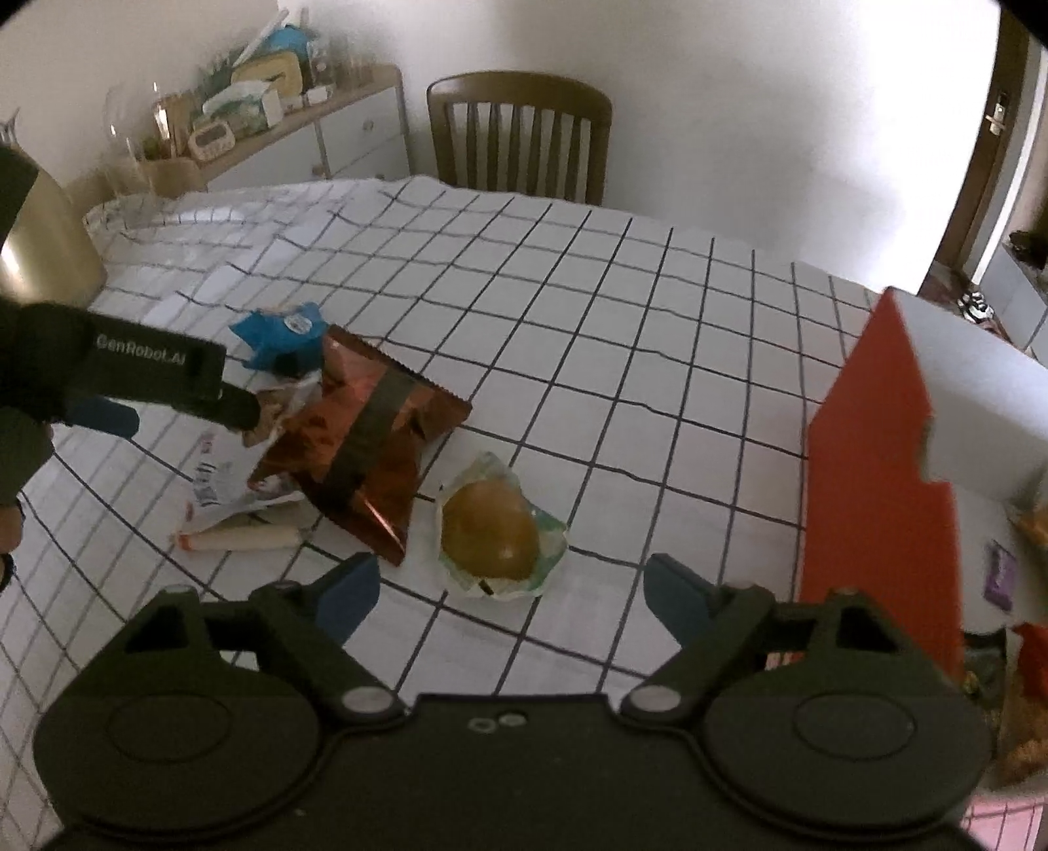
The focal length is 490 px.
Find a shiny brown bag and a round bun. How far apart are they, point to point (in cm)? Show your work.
Shiny brown bag: pixel (351, 447), depth ~ 19.9 cm
Round bun: pixel (489, 536), depth ~ 19.5 cm
Offset in the image plane ~ 6.9 cm
Depth offset = 19.9 - 19.5 = 0.4 cm
Total distance = sqrt(offset in the image plane**2 + depth offset**2) = sqrt(6.9**2 + 0.4**2) = 6.9 cm
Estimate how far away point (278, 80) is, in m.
0.707
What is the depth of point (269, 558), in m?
0.215
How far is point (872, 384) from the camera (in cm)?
17.1
